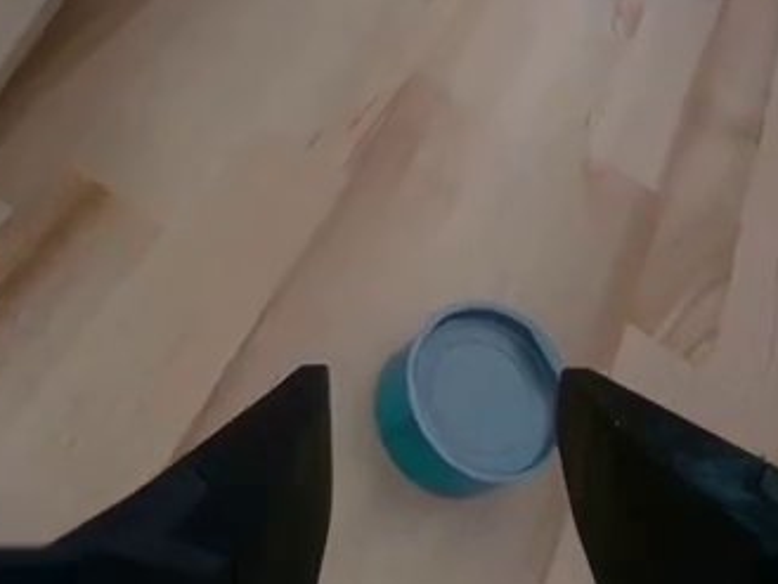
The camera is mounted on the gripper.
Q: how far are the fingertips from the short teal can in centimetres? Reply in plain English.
From the fingertips, the distance to the short teal can comes to 16.9 cm.
